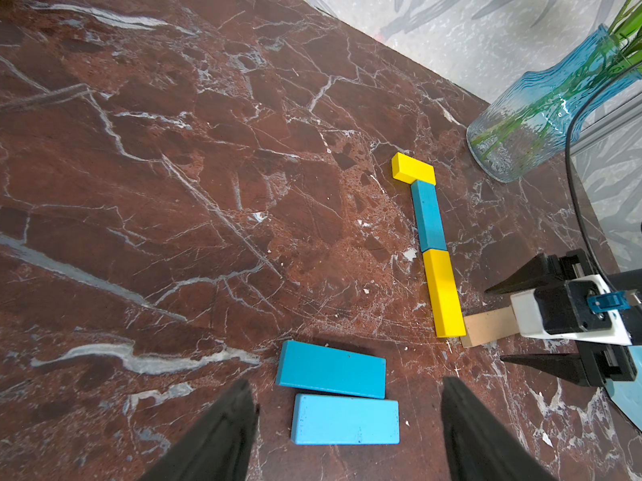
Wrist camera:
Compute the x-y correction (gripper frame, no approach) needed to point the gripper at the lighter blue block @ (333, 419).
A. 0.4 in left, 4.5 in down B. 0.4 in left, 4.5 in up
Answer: A
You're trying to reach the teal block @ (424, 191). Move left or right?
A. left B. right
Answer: B
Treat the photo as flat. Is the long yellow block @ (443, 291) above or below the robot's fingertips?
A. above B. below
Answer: A
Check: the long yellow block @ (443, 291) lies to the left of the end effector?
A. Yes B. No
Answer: B
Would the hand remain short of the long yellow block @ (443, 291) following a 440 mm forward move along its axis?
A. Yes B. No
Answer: B
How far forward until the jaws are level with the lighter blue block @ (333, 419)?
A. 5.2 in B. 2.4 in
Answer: B
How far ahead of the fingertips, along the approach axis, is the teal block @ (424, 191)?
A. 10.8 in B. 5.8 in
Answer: A
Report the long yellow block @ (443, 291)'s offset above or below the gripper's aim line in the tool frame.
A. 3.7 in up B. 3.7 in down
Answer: B
